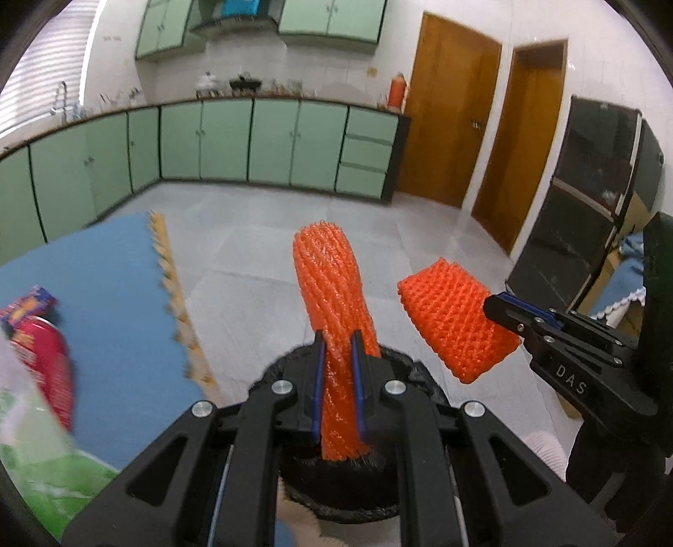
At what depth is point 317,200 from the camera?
1.903m

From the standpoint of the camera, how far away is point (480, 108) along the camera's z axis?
6.260 ft

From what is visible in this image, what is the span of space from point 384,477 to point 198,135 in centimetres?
238.2

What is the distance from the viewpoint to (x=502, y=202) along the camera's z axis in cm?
206.9

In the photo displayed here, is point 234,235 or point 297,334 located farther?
point 234,235

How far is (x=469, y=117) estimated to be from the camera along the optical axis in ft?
6.520

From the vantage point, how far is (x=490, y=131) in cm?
198.5

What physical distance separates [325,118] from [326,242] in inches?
73.68

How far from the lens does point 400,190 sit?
2.475 m

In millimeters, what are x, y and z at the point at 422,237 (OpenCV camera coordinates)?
(564, -265, 1683)

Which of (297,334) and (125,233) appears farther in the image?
(297,334)

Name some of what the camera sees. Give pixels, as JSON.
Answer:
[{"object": "red packet", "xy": [42, 362]}, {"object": "green-white bag", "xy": [34, 455]}, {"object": "black bag", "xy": [332, 476]}, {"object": "blue-covered table", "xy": [97, 303]}, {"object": "orange foam net sleeve", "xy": [330, 286]}]

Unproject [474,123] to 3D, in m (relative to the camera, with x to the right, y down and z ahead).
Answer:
(1.372, -1.543, 2.017)

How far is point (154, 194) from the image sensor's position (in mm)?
1667

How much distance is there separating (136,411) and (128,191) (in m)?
2.197

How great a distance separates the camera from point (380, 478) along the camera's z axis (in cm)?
41.8

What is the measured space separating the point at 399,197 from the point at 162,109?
7.753 ft

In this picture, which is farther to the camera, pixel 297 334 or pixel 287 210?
pixel 287 210
